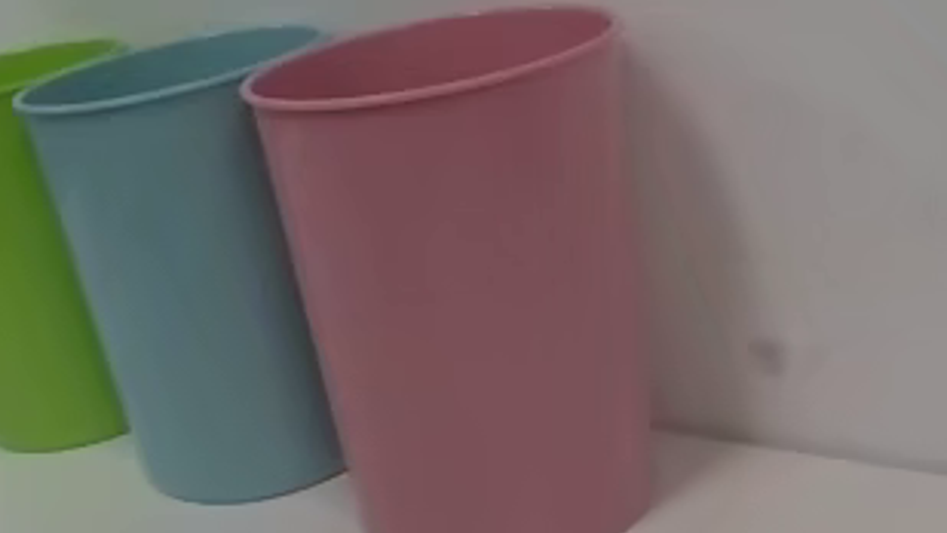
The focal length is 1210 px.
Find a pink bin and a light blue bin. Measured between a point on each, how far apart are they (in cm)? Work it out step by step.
Pink bin: pixel (464, 243), depth ≈ 47.8 cm
Light blue bin: pixel (167, 209), depth ≈ 57.6 cm
Difference in the image plane ≈ 13.8 cm
Depth difference = 57.6 - 47.8 = 9.8 cm
Total distance = √(difference in the image plane² + depth difference²) = √(13.8² + 9.8²) = 16.9 cm
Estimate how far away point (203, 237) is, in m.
0.583
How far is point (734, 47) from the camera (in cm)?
52.8
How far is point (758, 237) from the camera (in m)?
0.559
